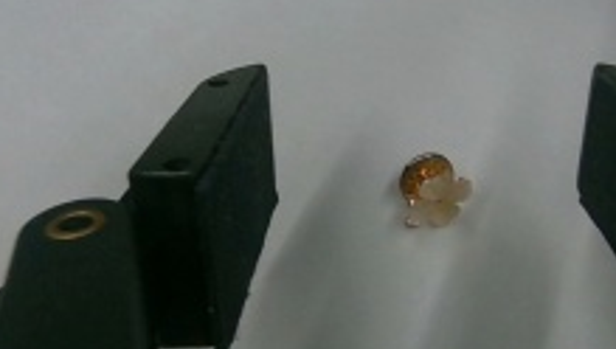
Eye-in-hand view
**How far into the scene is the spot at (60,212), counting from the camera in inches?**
3.1

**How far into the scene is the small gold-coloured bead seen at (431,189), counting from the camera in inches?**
4.7

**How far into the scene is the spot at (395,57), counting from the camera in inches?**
5.6

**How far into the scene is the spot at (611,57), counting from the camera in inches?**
5.5

